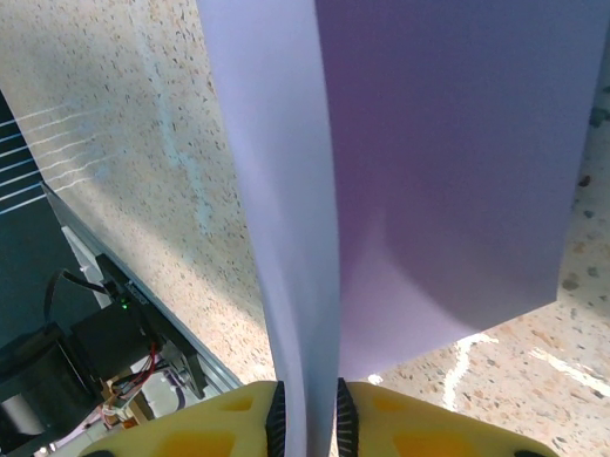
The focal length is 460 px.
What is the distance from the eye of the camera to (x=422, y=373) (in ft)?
0.475

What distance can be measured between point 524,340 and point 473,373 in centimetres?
2.5

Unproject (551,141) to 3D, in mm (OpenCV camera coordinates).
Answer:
(41, -14, 75)

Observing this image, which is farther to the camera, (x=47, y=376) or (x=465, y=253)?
(x=47, y=376)

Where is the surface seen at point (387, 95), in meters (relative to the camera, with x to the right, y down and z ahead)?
(0.012, -0.020, 0.068)

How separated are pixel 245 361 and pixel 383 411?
0.224m

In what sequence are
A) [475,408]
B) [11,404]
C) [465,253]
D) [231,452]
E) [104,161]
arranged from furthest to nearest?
[11,404] → [104,161] → [475,408] → [465,253] → [231,452]

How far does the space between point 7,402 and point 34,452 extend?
51 millimetres

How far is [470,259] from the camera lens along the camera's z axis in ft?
0.277

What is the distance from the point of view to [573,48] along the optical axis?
0.224ft

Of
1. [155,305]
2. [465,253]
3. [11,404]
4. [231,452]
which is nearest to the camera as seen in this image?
[231,452]

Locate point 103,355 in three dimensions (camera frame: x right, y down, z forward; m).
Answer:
(-0.181, 0.114, 0.409)

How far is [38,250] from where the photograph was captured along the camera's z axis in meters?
0.674

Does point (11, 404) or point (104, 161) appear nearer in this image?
point (104, 161)

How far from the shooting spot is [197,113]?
18.0cm

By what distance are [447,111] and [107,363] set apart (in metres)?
0.421

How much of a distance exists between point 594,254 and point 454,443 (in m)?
0.046

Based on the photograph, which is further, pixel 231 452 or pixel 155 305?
pixel 155 305

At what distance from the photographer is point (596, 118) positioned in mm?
74

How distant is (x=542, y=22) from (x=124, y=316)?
43.0 cm

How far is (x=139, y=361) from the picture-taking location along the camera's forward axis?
1.455 feet

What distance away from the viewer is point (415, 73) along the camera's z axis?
0.066 m

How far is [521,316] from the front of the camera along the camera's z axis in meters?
0.105
